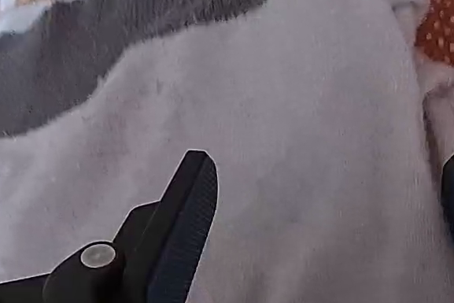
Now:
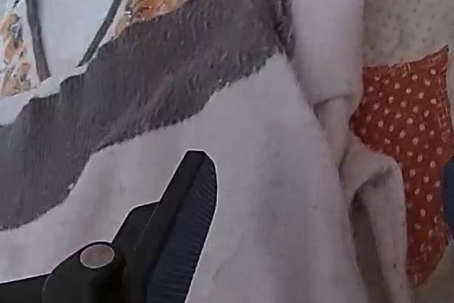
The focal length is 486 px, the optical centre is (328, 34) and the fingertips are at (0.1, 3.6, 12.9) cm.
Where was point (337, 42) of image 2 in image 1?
out of view
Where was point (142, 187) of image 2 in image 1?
[181, 86]
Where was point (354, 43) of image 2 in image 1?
out of view
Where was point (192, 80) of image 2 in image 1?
out of view
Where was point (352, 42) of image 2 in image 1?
out of view
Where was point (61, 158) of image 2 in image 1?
[84, 62]
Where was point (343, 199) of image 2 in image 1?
[418, 93]
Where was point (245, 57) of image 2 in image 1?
out of view
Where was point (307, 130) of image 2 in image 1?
[383, 20]
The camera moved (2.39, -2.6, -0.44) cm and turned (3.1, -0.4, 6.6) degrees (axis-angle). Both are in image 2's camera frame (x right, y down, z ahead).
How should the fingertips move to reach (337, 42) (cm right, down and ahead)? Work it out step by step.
In image 1: out of view, so can't triangulate
Depth by eye ≈ 17.3 cm
Right of the camera = (x - centre x) × depth / focal length = (337 - 328) × 17.3 / 486 = 0.3 cm
Down from the camera = (y - centre y) × depth / focal length = (42 - 34) × 17.3 / 486 = 0.3 cm
From the fingertips = (right, down, depth) - fingertips = (0.3, 0.3, 17.3) - (0.1, 3.6, 12.9) = (0.2, -3.3, 4.4) cm
Between the fingers? no
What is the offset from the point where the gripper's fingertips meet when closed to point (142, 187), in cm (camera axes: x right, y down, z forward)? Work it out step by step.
In image 1: (181, 86)
Lens distortion: too large to triangulate
Depth by eye ≈ 17.0 cm
Right of the camera ≈ -7.1 cm
Down from the camera ≈ 5.9 cm
From the fingertips = (right, down, depth) - fingertips = (-7.1, 5.9, 17.0) - (0.1, 3.6, 12.9) = (-7.2, 2.3, 4.1) cm
Between the fingers? no
